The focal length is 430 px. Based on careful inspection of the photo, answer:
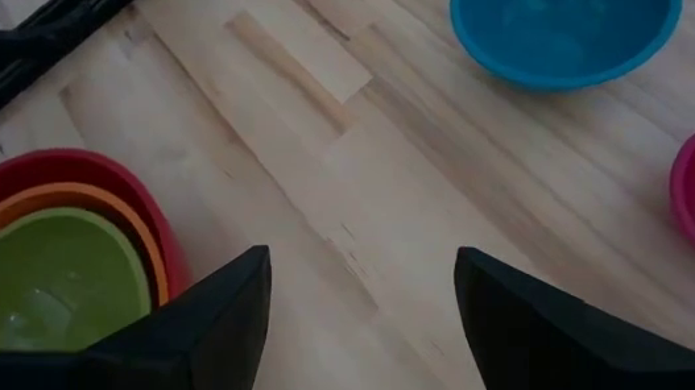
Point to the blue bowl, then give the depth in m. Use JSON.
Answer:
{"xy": [562, 13], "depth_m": 0.369}

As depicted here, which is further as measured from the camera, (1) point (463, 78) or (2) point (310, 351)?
(1) point (463, 78)

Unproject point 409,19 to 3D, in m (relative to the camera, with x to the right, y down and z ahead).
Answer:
(0.060, -0.173, 0.421)

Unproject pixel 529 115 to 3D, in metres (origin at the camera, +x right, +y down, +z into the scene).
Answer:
(0.153, -0.067, 0.368)

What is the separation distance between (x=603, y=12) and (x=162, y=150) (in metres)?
0.416

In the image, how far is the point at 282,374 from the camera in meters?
0.340

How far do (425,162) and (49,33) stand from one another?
465 mm

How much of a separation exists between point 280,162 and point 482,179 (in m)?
0.179

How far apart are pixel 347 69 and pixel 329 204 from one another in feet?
0.454

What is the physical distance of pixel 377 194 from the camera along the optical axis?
372mm

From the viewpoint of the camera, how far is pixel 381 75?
0.407 meters

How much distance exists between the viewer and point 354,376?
33.0 cm

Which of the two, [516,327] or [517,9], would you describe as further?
[517,9]

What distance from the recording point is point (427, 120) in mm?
384

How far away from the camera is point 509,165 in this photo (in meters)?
0.358

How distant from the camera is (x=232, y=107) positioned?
42.9 cm

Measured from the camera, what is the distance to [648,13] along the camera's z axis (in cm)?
32.1

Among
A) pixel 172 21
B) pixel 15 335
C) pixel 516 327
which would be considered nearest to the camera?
pixel 516 327
